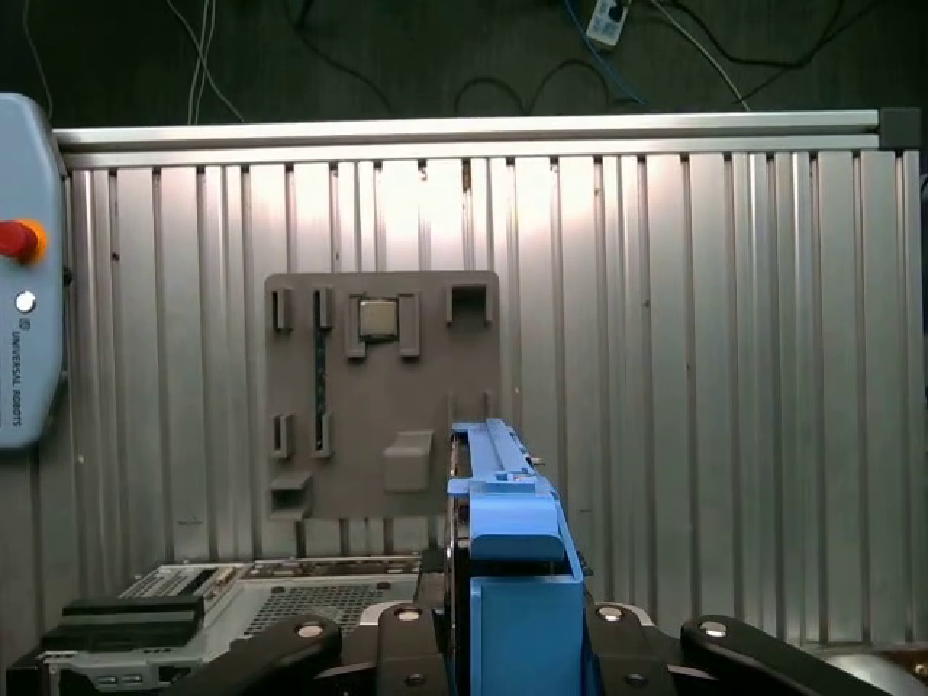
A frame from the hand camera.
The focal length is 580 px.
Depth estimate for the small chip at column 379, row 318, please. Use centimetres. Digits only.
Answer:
50
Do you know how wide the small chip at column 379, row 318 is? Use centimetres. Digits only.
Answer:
3
